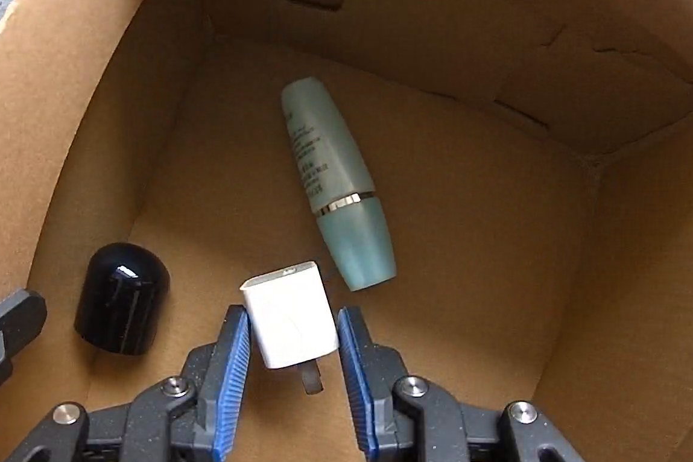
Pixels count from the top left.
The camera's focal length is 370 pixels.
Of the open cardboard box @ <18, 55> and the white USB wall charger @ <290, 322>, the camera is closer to the open cardboard box.
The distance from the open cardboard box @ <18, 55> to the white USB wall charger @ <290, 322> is 11 cm.
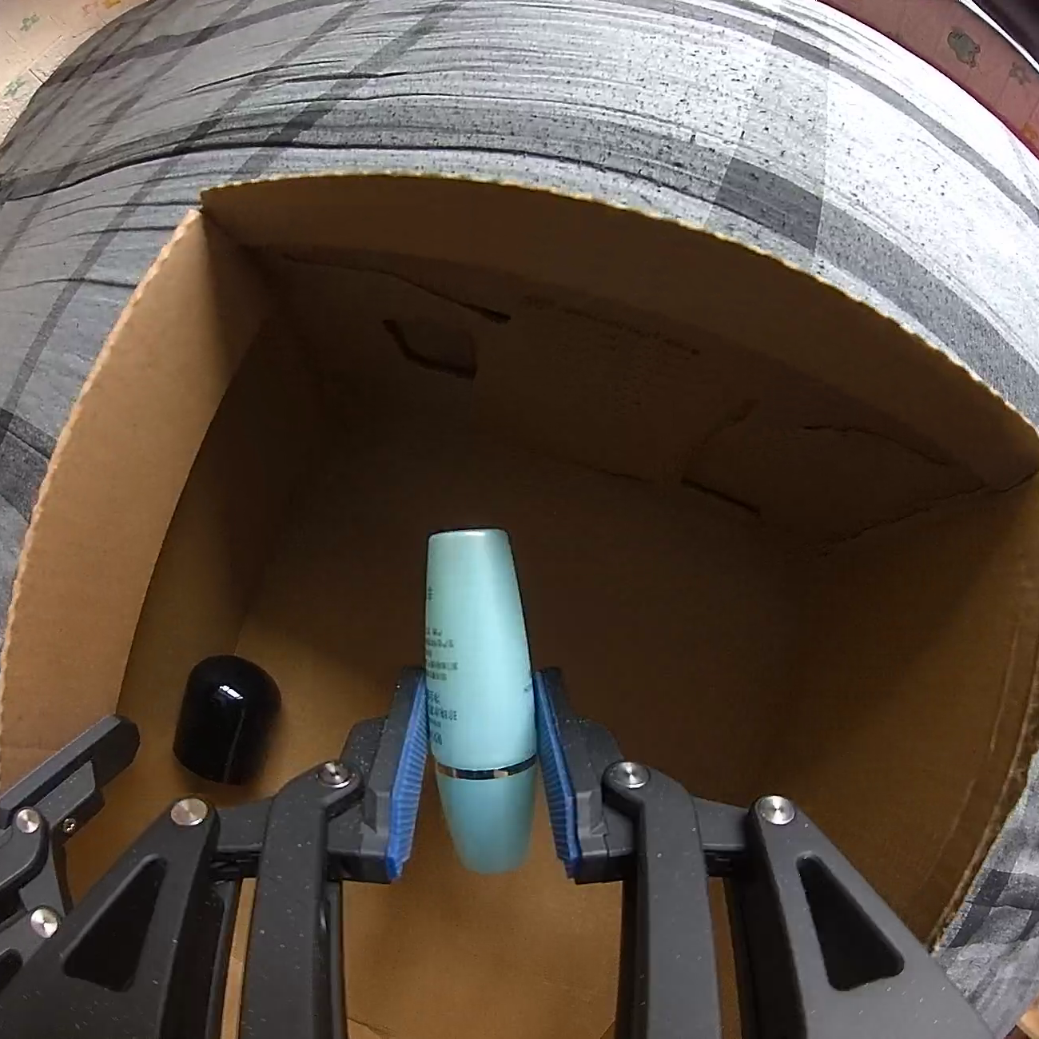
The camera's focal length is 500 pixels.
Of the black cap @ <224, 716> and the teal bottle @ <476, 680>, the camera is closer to the teal bottle.
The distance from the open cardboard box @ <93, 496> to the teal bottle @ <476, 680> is 10 cm.
